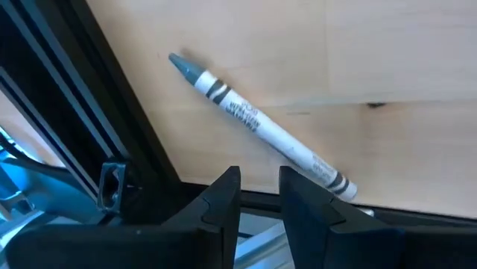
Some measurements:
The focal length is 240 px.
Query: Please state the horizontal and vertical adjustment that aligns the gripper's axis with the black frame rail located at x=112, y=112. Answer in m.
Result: 0.076 metres to the left, 0.025 metres up
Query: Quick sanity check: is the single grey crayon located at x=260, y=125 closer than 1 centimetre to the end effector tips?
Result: No
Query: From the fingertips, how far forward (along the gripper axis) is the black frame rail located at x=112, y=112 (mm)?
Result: 24 millimetres
